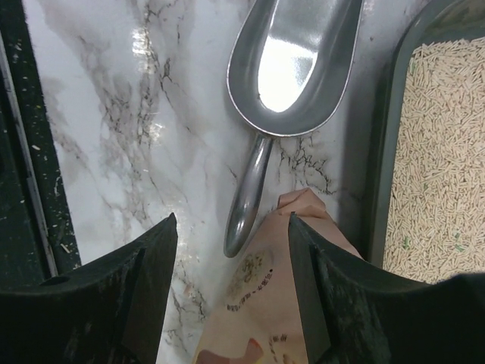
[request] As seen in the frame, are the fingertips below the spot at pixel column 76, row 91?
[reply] yep
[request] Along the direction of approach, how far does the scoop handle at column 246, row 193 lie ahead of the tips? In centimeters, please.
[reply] 5 cm
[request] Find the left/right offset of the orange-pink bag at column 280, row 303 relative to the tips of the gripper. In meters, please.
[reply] right by 0.03 m
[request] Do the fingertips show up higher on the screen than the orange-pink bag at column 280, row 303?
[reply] yep
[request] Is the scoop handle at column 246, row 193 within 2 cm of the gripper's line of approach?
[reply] nope
